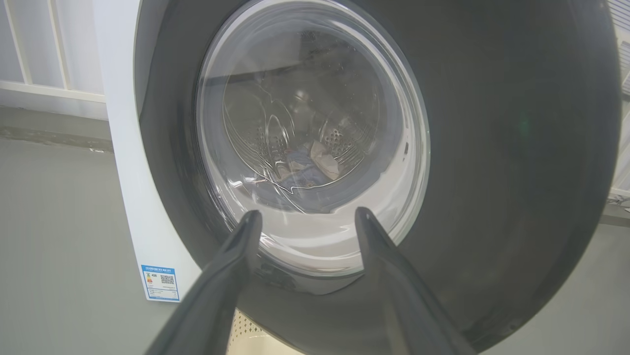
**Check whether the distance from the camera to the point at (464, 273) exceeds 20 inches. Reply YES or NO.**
NO

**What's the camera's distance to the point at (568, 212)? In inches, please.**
Close to 5.2 inches.

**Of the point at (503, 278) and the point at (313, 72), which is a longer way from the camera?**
It's the point at (313, 72).

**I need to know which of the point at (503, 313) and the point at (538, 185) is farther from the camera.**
The point at (503, 313) is farther.

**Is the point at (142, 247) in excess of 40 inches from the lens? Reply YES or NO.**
NO

